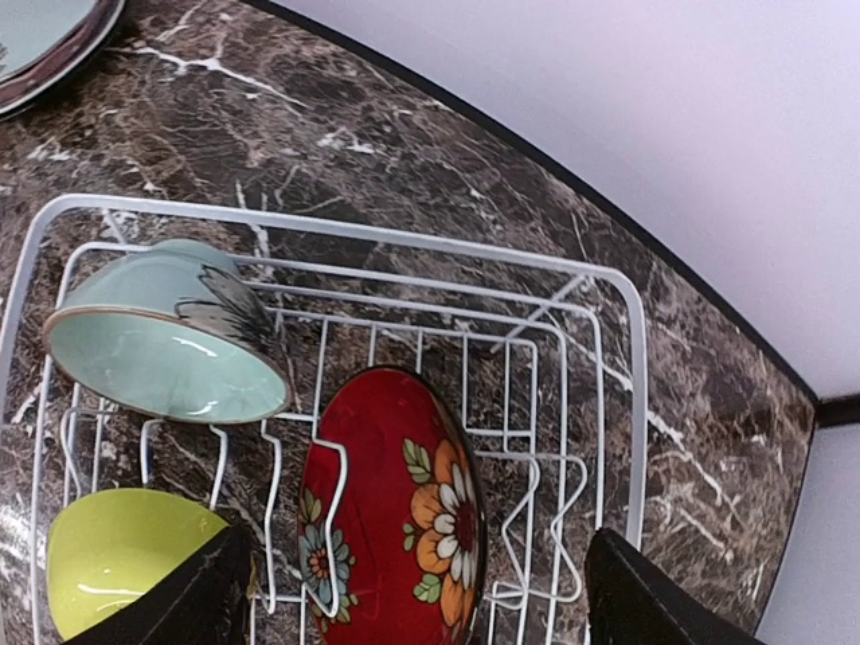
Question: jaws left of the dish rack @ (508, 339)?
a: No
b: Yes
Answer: b

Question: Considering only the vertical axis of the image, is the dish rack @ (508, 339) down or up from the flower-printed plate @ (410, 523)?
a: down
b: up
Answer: b

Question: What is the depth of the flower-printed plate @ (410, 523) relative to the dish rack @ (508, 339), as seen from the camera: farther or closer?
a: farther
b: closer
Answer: b

